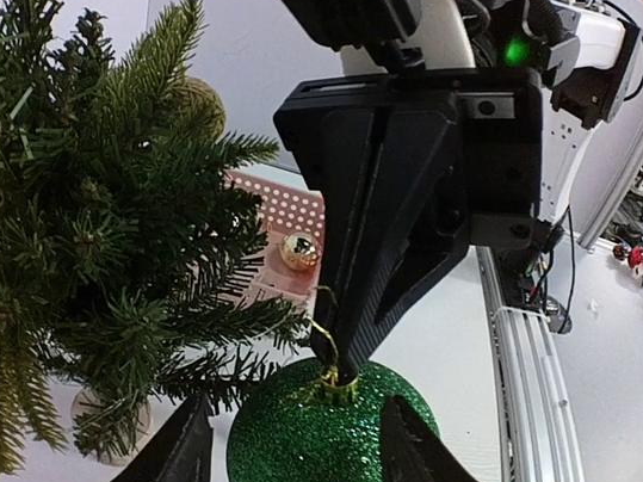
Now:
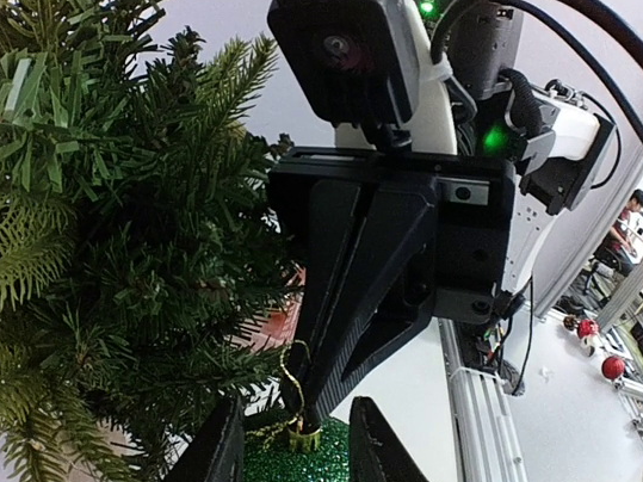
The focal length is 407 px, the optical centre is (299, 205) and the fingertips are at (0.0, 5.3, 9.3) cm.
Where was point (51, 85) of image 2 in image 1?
out of view
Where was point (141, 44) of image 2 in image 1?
[46, 35]
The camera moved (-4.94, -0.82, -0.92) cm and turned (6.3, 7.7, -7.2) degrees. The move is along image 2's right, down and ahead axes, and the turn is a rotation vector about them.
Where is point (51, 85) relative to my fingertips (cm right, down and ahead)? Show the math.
In image 1: out of view, so can't triangulate
Depth ≈ 7.8 cm
Right of the camera ≈ -5.6 cm
Down from the camera ≈ -2.7 cm
From the fingertips = (right, down, depth) - fingertips = (-5.6, -2.7, 7.8) - (0.0, 5.3, 9.3) = (-5.6, -8.0, -1.5) cm
If I closed now, would that point be between the fingertips? no
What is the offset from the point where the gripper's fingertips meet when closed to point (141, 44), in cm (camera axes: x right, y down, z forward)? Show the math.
In image 1: (46, 35)
Lens distortion: too large to triangulate
Depth ≈ 12.1 cm
Right of the camera ≈ -5.2 cm
Down from the camera ≈ -5.3 cm
From the fingertips = (right, down, depth) - fingertips = (-5.2, -5.3, 12.1) - (0.0, 5.3, 9.3) = (-5.2, -10.6, 2.8) cm
If I closed now, would that point be between the fingertips? no
